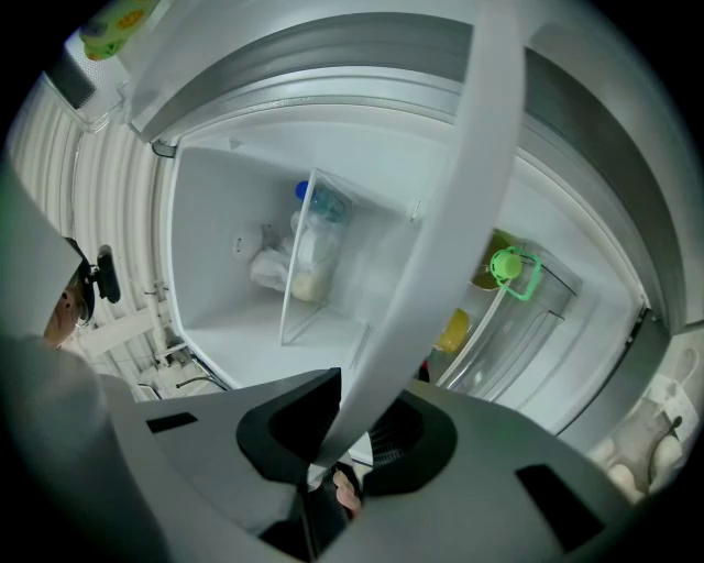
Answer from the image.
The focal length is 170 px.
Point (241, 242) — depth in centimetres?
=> 39.9 cm.
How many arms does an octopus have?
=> An octopus has eight arms.
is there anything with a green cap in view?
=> Yes, there's one with a bright green cap and a loop.
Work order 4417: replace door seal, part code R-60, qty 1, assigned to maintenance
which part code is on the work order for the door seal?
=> The part code is R-60.
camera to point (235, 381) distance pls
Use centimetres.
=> 26.9 cm.
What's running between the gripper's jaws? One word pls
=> Bar
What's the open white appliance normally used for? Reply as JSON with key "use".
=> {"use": "keeping food and drinks cold"}
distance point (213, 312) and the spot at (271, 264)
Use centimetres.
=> 21.8 cm.
